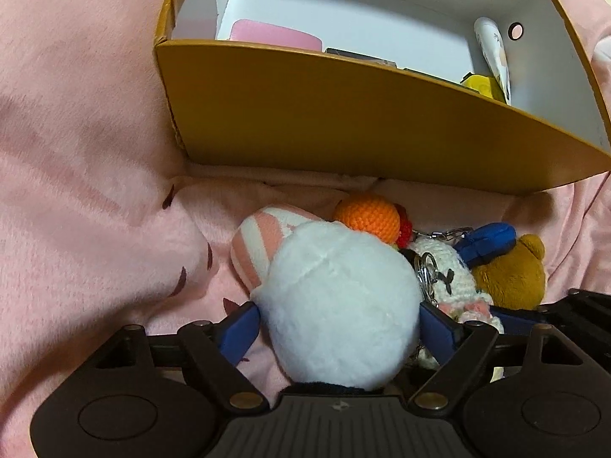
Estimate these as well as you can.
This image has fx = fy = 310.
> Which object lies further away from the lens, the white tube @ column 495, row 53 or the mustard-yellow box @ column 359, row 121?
the white tube
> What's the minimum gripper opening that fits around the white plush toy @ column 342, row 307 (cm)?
6.5 cm
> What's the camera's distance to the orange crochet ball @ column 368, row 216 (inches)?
6.9 in
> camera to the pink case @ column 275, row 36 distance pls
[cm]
18.5 cm
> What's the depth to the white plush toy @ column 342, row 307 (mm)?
113 mm
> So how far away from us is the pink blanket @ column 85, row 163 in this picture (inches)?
3.6 in
